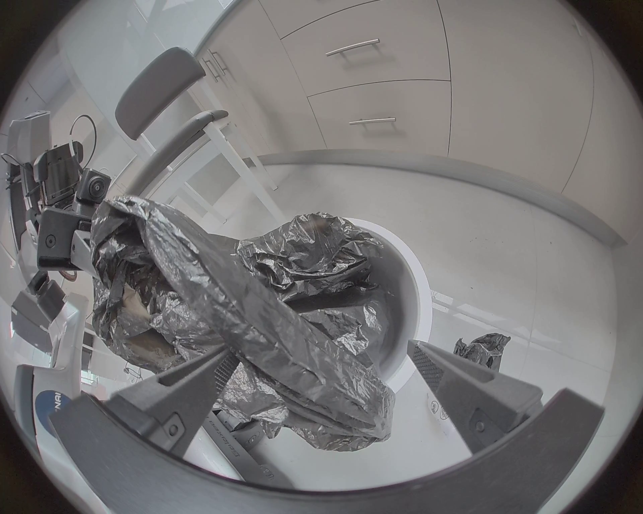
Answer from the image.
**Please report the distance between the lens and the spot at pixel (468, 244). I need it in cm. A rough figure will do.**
37 cm.

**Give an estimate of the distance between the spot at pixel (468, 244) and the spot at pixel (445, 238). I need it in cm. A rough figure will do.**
7 cm.

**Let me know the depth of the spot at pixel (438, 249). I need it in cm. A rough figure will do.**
40 cm.

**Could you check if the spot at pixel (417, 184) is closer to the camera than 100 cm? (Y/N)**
Y.

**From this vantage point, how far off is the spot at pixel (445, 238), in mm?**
404 mm.

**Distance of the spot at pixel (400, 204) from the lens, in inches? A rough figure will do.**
20 in.

